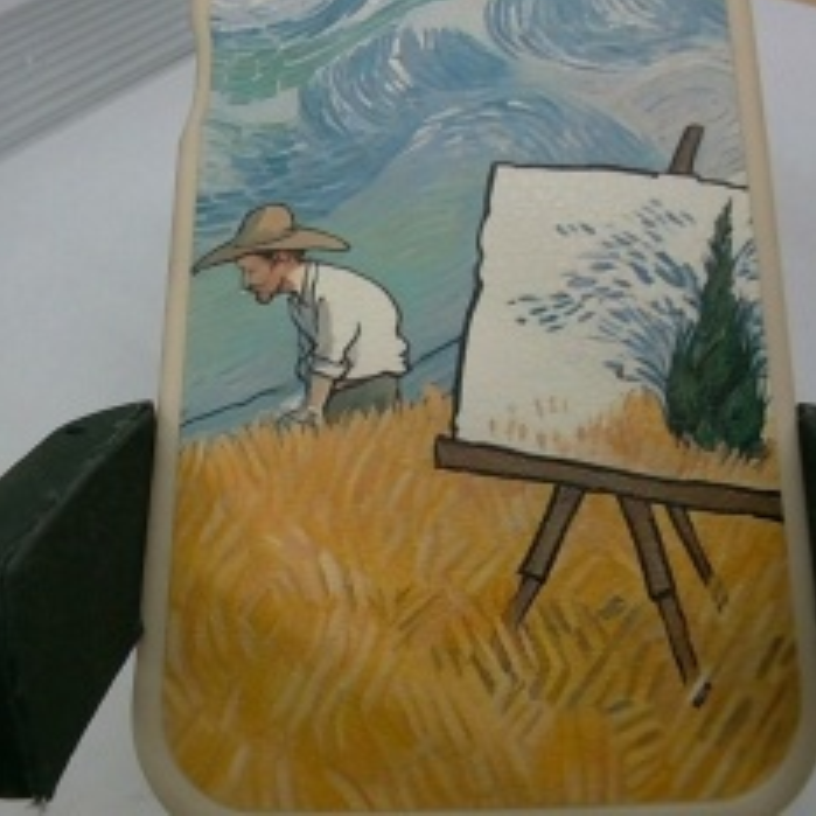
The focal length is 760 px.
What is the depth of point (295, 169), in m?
0.09
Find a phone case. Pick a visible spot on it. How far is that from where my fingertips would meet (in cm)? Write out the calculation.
Where the fingertips would meet: pixel (461, 453), depth ≈ 11.2 cm
Phone case: pixel (481, 604), depth ≈ 8.0 cm
Forward = object depth − fingertip depth = 8.0 − 11.2 = -3.2 cm
Right of the fingertips ≈ 0.0 cm
Down from the fingertips ≈ 1.4 cm
Straight-line distance = √(forward² + right² + down²) = √((-3.2)² + 0.0² + 1.4²) = 3.5 cm
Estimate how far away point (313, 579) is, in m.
0.08
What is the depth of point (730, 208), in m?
0.09
